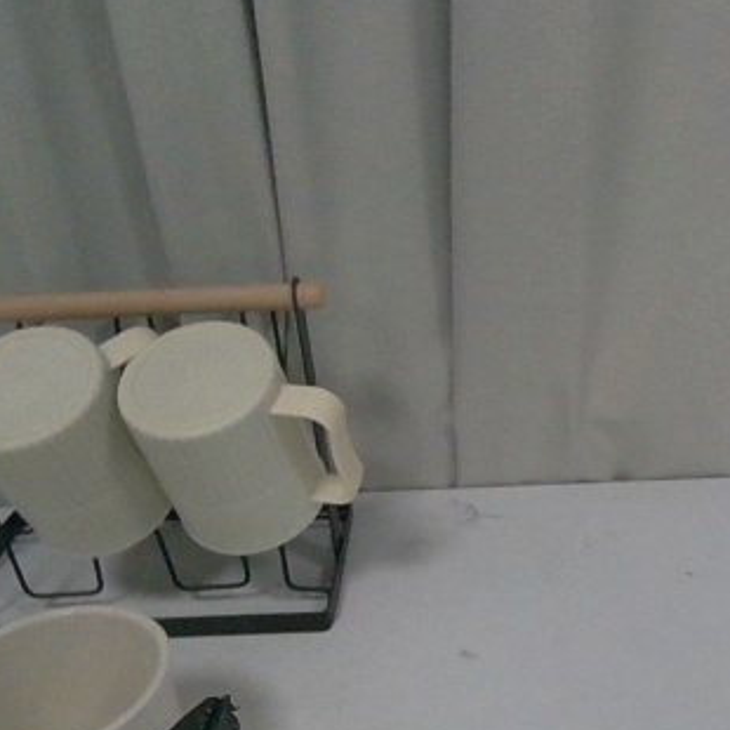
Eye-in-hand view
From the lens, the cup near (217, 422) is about 42.1 centimeters away.
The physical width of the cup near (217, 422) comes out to 8.6 centimeters.
